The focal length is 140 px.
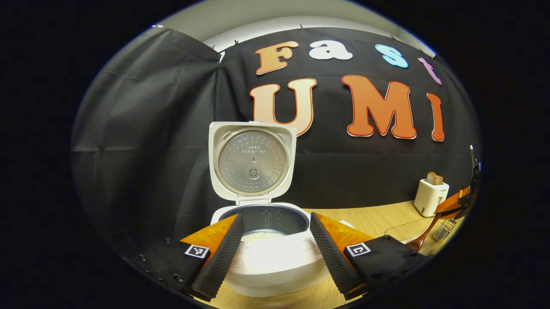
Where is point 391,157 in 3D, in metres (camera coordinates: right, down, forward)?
(0.466, -0.001, 0.410)

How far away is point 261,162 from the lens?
1.185 ft

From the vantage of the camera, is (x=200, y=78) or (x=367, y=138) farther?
(x=200, y=78)

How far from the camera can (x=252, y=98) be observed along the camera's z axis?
2.060ft

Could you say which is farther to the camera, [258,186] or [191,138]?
[191,138]

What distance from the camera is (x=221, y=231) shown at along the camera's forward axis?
99 mm

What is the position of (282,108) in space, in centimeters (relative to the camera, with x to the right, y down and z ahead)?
(3.1, -23.5, 55.1)

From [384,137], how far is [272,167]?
44.0cm

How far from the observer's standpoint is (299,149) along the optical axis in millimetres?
537

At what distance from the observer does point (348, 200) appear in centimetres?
52.9

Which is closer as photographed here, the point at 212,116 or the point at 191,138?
the point at 191,138

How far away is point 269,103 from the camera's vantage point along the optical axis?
578 millimetres

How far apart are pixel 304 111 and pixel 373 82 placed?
34.1 centimetres

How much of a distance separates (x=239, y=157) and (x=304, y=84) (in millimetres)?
432

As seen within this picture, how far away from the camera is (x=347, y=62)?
0.41 m

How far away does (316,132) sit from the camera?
0.50 meters

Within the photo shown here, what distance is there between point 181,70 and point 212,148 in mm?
661

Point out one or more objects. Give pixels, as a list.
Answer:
- spoon (425,235)
- white rice cooker (266,261)
